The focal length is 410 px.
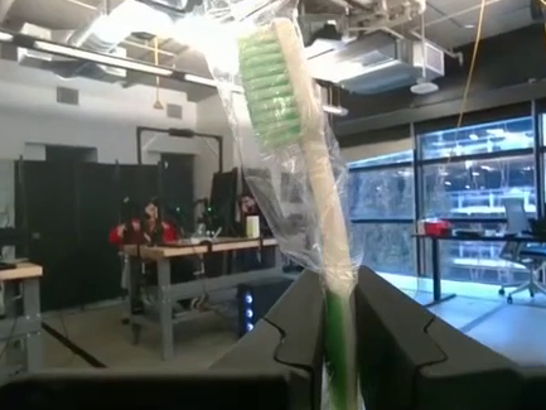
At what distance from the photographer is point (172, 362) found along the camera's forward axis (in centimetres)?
297.7

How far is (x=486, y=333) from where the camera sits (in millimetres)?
3126

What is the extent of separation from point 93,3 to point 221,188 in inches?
78.24

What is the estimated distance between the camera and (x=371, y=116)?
17.335ft

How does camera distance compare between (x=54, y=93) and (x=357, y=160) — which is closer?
(x=54, y=93)

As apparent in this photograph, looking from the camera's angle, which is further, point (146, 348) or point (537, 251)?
point (537, 251)

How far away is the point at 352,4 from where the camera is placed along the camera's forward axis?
350.9 cm

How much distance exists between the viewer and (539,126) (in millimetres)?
3878

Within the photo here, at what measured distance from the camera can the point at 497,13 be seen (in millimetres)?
3741

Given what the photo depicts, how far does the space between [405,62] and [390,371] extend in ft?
15.237

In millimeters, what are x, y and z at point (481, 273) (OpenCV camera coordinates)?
(2197, 719, 4143)

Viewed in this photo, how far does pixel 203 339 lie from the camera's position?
3.430 m

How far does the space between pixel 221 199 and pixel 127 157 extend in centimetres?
149.5

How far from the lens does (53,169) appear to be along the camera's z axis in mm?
4362

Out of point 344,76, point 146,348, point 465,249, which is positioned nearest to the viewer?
point 146,348

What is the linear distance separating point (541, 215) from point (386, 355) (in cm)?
453.9

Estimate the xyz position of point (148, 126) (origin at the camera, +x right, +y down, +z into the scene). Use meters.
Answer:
(-1.434, -0.903, 4.843)
